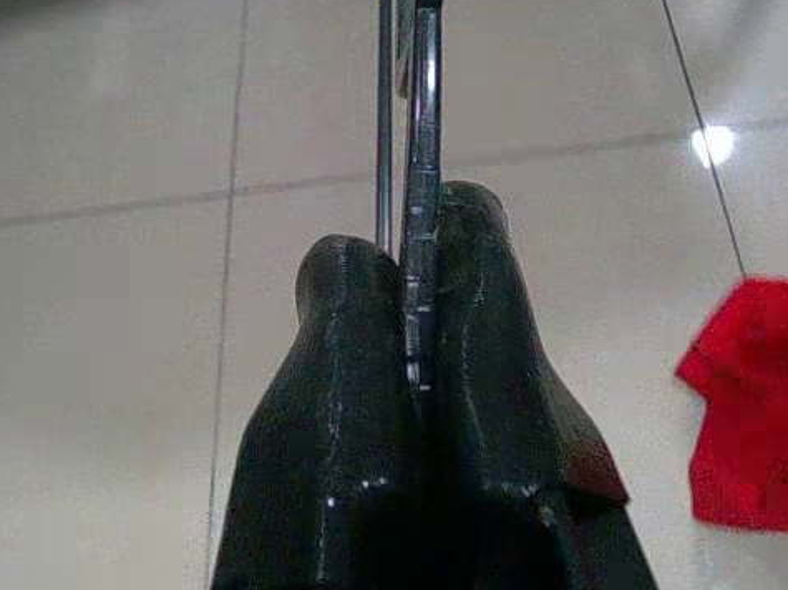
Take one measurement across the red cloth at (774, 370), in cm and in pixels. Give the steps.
Physical span ~ 22.4 cm
Opposite edges: (774, 280), (774, 529)
Span in the image = 529 - 280 = 249 px
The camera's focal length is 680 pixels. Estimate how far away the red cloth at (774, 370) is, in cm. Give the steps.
Distance from the camera = focal length * physical span / span in the image = 680 * 22.4 / 249 = 61.2 cm
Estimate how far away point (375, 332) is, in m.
0.072
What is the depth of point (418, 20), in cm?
9.1
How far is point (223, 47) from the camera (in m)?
0.935
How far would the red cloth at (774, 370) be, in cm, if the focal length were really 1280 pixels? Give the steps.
Distance from the camera = focal length * physical span / span in the image = 1280 * 22.4 / 249 = 115.1 cm
